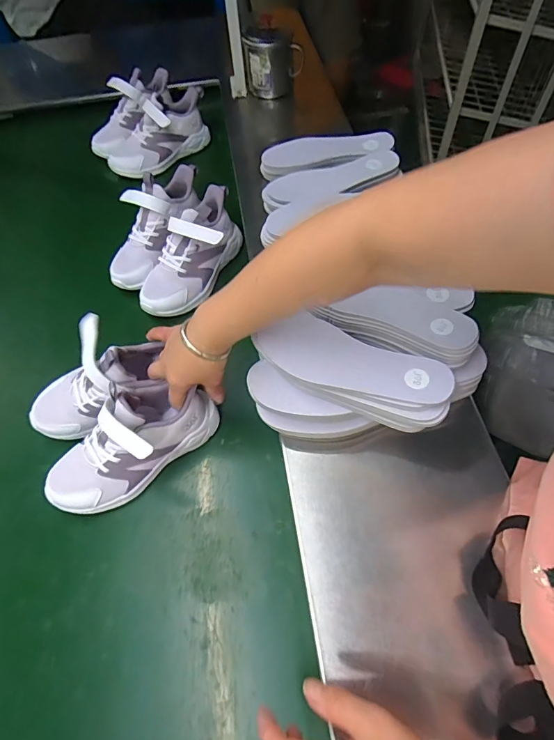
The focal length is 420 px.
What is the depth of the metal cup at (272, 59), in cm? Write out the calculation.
Endpoints: (271, 28), (271, 100)
Real span ≈ 15.2 cm
Span in the image = 100 − 28 = 72 px
Distance = focal length × real span / span in the image = 420 × 15.2 / 72 = 88.7 cm
